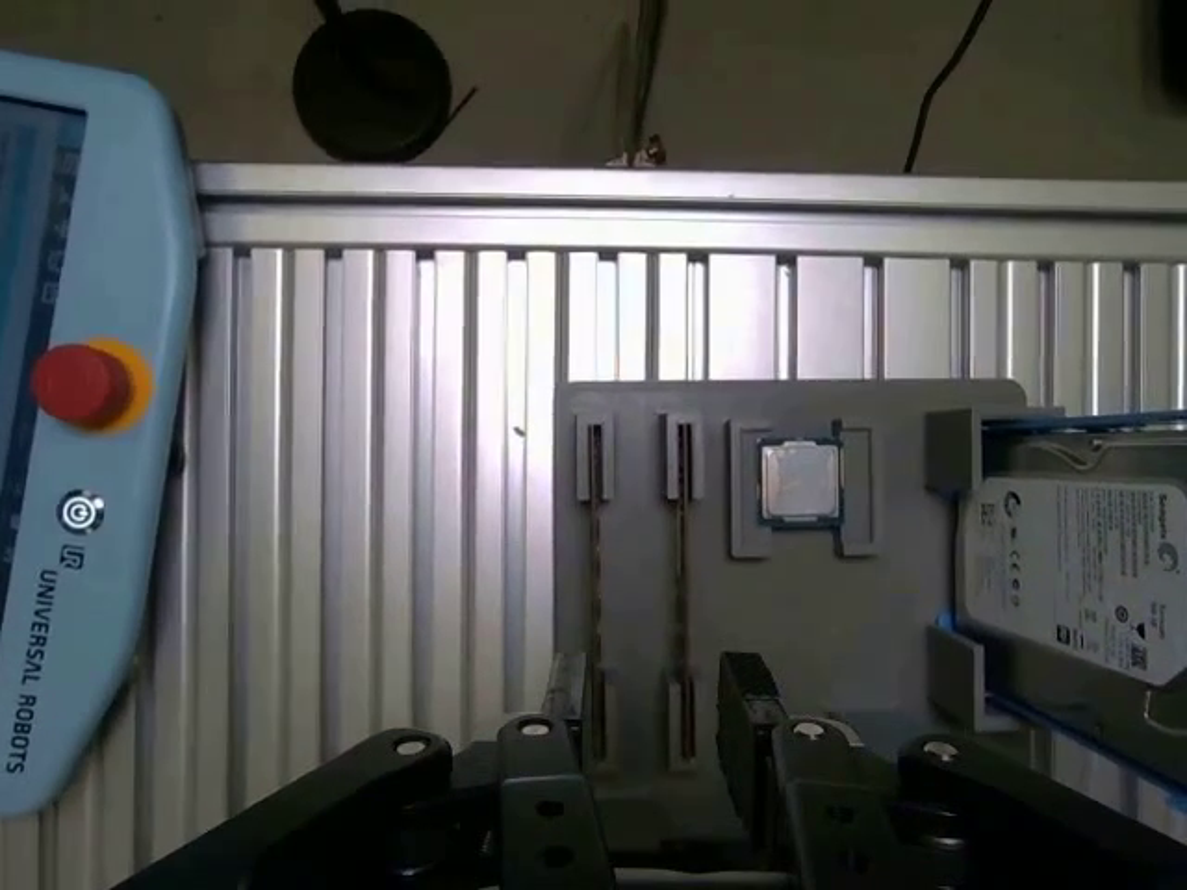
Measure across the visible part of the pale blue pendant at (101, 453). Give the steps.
Actual size ≈ 25.6 cm
Edge pixels: (101, 69), (101, 724)
Size in the image = 724 - 69 = 655 px
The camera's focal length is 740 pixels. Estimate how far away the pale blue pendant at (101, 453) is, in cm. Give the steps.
Distance from the camera = focal length * actual size / size in the image = 740 * 25.6 / 655 = 28.9 cm
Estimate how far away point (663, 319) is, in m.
0.321
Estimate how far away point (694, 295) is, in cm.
32.3
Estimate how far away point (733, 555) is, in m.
0.307
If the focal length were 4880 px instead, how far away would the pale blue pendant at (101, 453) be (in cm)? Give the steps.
Distance from the camera = focal length * actual size / size in the image = 4880 * 25.6 / 655 = 190.7 cm
